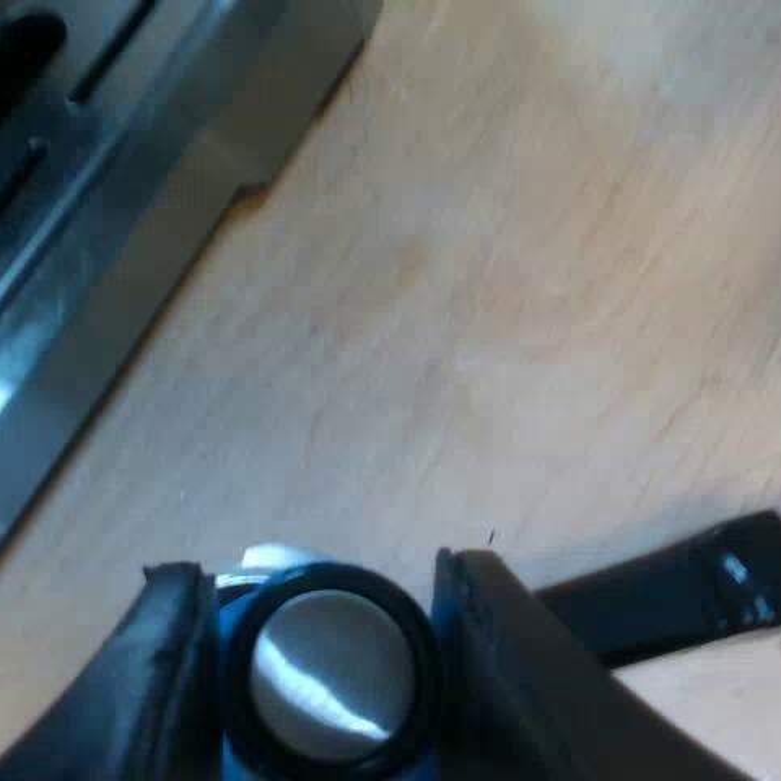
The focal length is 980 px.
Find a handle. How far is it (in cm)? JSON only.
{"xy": [676, 589], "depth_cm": 21.7}
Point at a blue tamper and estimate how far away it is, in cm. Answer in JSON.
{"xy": [326, 676], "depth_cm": 10.4}
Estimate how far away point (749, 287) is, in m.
0.274
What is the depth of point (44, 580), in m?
0.256
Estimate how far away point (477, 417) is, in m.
0.265
